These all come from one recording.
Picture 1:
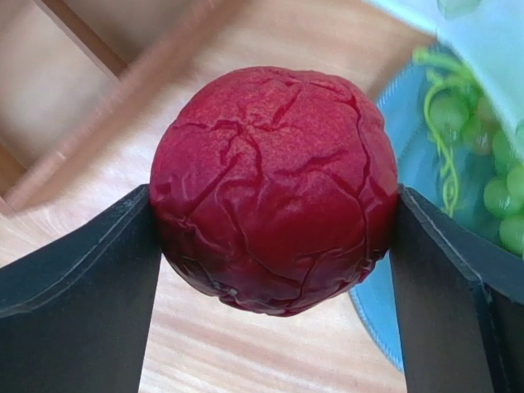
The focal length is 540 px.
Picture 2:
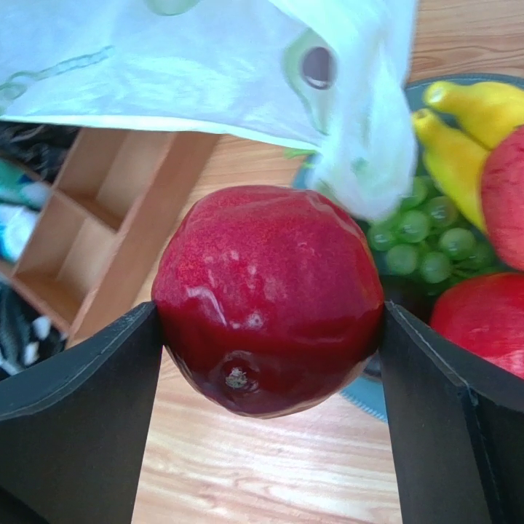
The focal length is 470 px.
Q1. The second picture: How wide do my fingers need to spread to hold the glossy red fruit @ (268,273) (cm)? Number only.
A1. 6

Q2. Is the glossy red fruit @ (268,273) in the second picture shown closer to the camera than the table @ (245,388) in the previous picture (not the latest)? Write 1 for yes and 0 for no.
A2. 1

